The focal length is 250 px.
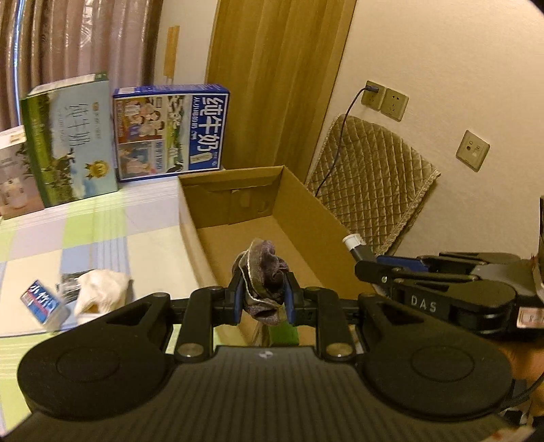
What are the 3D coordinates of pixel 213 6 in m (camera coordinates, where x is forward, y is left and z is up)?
(0.495, 0.139, 0.557)

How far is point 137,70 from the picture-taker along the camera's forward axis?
3.570ft

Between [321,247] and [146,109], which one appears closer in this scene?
[321,247]

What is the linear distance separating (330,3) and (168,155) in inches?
28.64

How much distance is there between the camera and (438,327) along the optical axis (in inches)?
2.36

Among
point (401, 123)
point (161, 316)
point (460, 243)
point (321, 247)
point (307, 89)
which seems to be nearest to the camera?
point (161, 316)

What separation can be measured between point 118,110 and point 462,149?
0.887m

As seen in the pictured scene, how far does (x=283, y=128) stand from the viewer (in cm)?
86.8

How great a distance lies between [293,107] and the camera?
833 mm

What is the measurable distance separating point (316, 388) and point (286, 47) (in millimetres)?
830

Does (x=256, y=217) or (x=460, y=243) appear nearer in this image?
(x=256, y=217)

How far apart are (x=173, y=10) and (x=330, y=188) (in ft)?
3.355

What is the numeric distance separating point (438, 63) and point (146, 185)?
88.7cm

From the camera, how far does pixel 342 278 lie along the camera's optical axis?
40.0 centimetres

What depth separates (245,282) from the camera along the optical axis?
133 millimetres

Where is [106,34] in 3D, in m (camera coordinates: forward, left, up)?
(0.863, 0.820, 0.938)

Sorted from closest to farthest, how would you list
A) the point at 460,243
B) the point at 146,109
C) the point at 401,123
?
the point at 146,109 → the point at 460,243 → the point at 401,123

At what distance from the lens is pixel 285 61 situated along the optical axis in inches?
27.21

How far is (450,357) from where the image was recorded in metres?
0.046

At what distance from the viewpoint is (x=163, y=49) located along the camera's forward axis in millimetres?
910

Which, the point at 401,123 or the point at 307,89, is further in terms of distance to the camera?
the point at 307,89

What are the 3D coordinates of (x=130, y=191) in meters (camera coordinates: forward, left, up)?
(0.555, 0.327, 0.060)

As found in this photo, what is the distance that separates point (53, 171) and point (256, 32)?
2.077 ft
